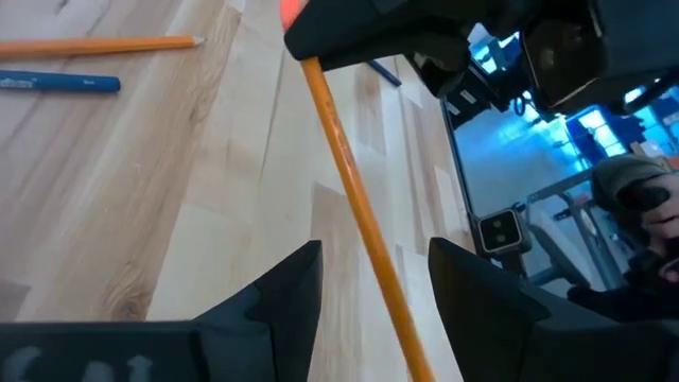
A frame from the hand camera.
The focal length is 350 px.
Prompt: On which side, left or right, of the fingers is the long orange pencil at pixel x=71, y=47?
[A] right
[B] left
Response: [B]

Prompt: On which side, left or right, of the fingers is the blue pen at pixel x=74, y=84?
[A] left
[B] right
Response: [A]

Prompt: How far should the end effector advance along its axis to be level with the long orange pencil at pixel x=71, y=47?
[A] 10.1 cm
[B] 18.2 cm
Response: [A]

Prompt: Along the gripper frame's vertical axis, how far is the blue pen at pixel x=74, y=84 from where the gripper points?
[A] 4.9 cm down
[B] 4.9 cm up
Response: [B]

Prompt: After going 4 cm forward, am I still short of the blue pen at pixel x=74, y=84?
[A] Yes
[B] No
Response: [A]

